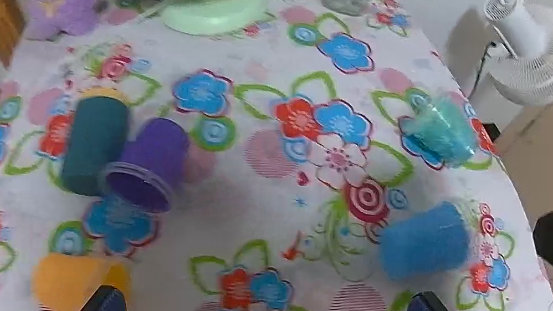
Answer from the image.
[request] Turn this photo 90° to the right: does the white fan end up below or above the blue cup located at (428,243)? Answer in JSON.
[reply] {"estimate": "below"}
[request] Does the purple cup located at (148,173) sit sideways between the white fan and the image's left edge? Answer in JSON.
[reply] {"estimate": "yes"}
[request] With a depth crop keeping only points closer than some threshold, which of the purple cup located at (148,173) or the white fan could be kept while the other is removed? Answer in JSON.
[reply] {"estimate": "the purple cup"}
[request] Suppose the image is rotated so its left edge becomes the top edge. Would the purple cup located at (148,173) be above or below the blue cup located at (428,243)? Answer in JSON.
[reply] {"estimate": "above"}
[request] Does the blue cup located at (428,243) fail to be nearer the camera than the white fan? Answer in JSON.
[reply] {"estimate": "no"}
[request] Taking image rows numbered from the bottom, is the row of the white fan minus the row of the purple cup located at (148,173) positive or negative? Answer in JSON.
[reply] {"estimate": "positive"}
